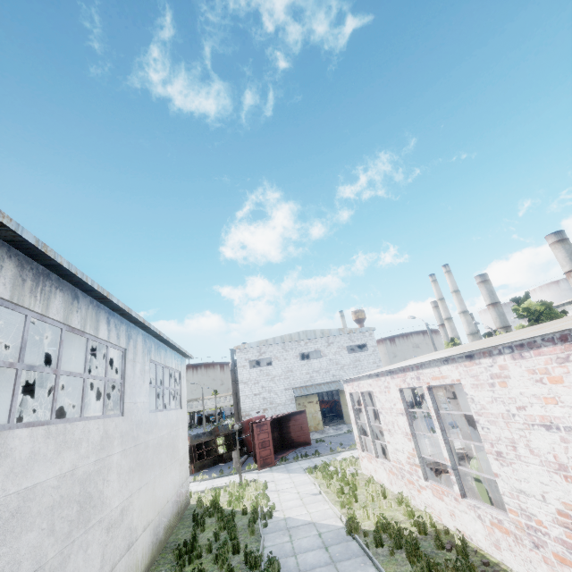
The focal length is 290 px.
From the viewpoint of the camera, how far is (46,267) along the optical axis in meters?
6.01

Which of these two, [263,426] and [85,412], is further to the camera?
[263,426]

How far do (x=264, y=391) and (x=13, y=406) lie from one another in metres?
31.7

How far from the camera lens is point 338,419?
133 feet

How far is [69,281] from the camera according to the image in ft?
22.0

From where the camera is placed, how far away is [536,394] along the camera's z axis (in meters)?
5.86

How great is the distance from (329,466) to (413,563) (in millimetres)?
10835

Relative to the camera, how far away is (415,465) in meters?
10.7

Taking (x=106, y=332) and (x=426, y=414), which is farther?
(x=426, y=414)

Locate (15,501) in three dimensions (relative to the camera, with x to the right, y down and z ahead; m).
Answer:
(-4.43, 3.54, 4.69)

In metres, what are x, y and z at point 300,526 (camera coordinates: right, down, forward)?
(0.56, 9.19, 10.91)

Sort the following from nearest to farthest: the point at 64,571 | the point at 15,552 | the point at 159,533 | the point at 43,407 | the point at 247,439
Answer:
the point at 15,552
the point at 64,571
the point at 159,533
the point at 43,407
the point at 247,439

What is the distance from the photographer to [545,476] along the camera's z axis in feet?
19.2

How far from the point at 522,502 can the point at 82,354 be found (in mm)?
18749

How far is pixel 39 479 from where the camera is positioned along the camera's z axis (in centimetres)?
525

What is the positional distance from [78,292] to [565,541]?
11.8 meters

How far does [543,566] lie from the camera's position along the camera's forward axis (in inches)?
240

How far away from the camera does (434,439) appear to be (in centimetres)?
2112

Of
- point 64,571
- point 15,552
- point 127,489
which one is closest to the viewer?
point 15,552

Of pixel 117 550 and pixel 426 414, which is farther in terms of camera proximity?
pixel 426 414

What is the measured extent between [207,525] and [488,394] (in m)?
12.7

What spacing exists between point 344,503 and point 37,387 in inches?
710

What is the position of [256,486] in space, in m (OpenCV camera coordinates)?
(-1.58, 10.93, 15.58)
